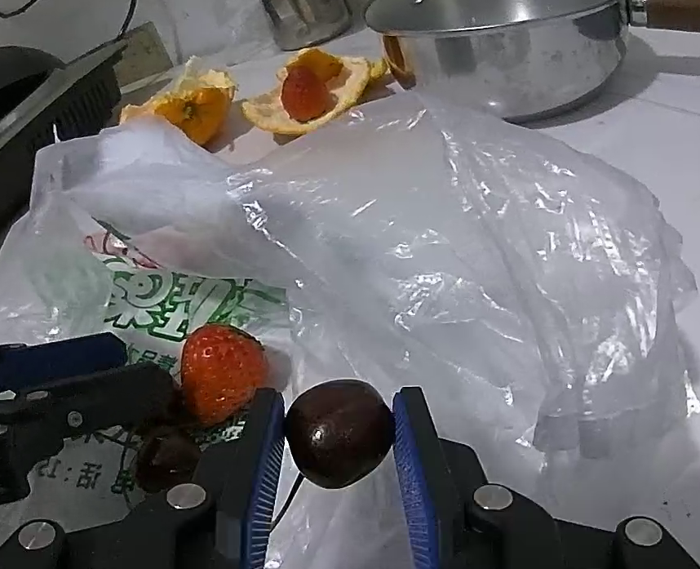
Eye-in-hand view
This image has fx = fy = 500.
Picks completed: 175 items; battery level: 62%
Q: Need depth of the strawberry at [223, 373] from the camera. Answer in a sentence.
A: The strawberry at [223, 373] sits about 172 millimetres away.
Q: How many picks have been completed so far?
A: So far, 175 items have been picked.
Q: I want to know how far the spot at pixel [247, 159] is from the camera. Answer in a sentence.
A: That's 333 millimetres.
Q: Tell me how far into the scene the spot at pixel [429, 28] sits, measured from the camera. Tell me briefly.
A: Around 241 millimetres.
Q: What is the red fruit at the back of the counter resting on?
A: A piece of orange peel
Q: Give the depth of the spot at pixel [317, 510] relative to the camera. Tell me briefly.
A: Close to 146 millimetres.
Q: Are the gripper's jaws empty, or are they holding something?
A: They are holding a round, dark brown object.
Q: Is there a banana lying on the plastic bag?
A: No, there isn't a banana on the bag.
